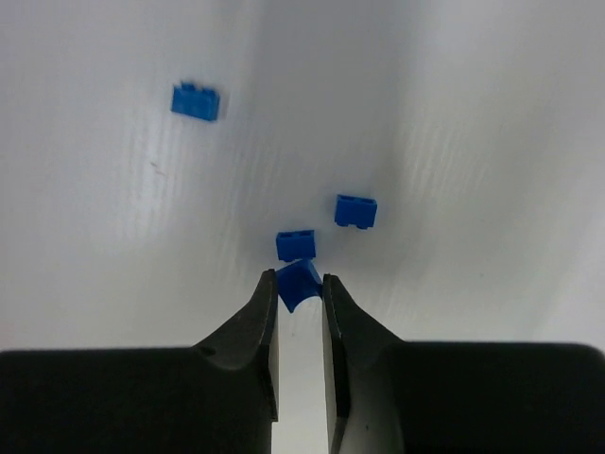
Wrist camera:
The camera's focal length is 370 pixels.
| width across the small blue brick at pixel (354, 210) | 1.1 cm |
| the small blue brick at pixel (354, 210) len | 1.6 cm |
| depth of the small blue brick at pixel (354, 210) | 14.7 cm |
